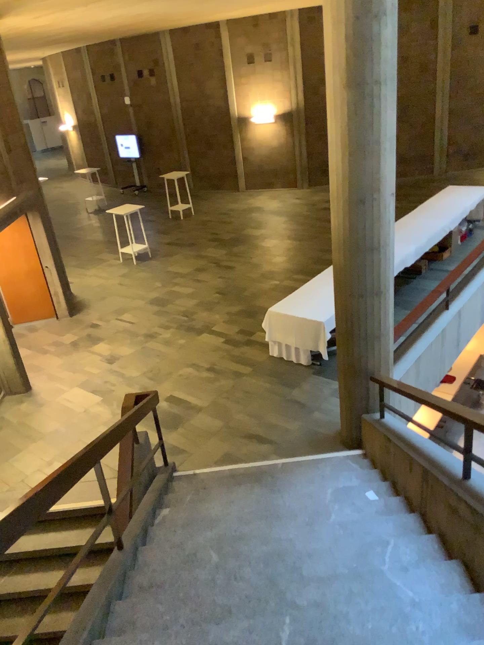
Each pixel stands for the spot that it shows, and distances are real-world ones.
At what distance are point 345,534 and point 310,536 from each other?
0.23 meters

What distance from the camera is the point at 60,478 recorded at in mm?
2496

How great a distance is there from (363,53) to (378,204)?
113 centimetres

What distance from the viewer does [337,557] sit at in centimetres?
313

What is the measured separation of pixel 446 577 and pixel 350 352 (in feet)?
7.82

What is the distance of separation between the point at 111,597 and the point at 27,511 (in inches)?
49.1

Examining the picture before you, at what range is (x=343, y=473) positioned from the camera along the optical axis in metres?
4.69

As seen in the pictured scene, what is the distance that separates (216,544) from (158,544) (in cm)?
42

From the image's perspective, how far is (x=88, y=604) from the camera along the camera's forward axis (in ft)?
8.70

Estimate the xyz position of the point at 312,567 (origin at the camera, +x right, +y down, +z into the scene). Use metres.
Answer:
(0.41, 1.43, 3.03)

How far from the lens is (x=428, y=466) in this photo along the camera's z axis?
3.32 meters

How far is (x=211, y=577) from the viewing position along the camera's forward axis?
10.2ft

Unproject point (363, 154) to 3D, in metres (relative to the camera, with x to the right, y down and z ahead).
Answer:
(0.96, -1.27, 4.17)

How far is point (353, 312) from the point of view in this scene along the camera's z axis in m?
4.74

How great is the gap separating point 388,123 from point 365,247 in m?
0.99

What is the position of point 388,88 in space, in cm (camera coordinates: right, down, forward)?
(111, -171, 400)

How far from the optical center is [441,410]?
124 inches

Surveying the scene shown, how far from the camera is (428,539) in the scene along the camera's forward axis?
3250mm
